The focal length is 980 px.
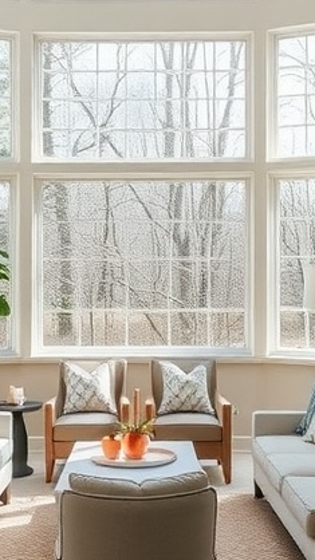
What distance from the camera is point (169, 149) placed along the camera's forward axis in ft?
27.9

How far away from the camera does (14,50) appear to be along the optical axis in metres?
8.36

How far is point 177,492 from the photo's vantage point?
3766mm

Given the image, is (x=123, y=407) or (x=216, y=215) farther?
(x=216, y=215)

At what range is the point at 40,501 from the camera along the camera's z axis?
6653 mm

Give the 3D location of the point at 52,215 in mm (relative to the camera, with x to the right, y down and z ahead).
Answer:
(-907, -566, 8469)

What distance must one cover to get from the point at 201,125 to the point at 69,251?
1.59m

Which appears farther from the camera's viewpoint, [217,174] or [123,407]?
[217,174]

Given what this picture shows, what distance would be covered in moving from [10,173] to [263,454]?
346 cm

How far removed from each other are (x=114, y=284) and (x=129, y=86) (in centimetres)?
174

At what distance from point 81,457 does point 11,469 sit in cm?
78

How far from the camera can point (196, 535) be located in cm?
381

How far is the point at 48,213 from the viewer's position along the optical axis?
847 cm

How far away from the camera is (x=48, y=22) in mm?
8279

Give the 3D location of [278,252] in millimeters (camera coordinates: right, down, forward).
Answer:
(1023, -237, 8365)

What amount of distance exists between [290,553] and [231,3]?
15.7ft

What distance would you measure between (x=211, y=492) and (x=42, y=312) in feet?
15.5

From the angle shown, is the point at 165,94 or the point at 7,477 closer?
the point at 7,477

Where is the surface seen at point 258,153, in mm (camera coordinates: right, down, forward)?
(851, -1076, 8296)

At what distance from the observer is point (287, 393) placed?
27.0 feet

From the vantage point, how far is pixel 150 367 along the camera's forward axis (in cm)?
802
